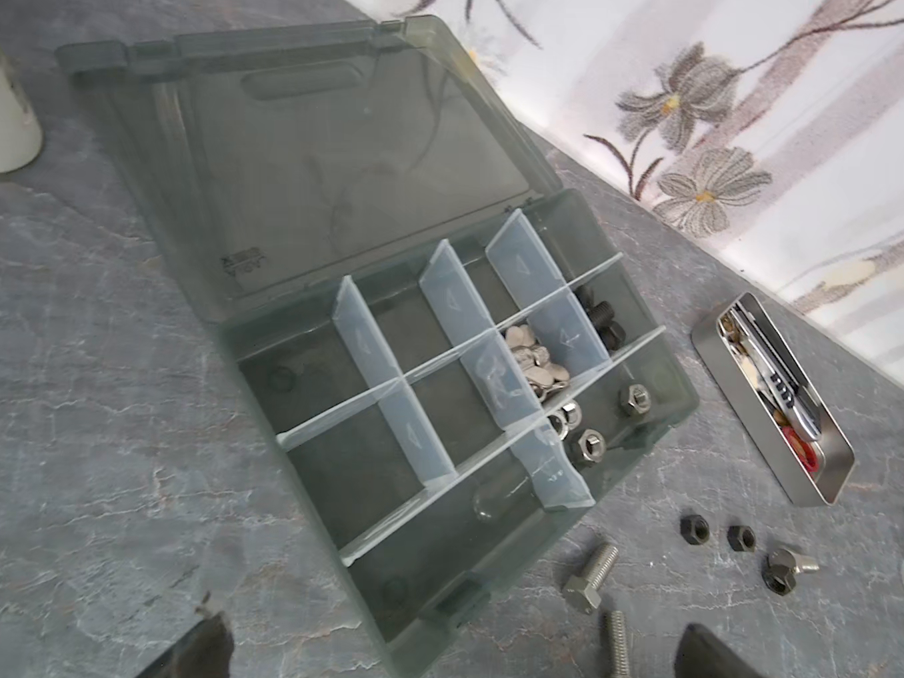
**Question:** Seen from the wrist camera, if a straight sideways move brings the gripper against the silver nut at (x=635, y=401), which side of the silver nut at (x=635, y=401), left or right, stays untouched?
**Answer:** right

**Question:** Which word, right or left, makes 'the silver nut at (x=635, y=401) is not to the ___ of the gripper' true from the camera's view?
**Answer:** left

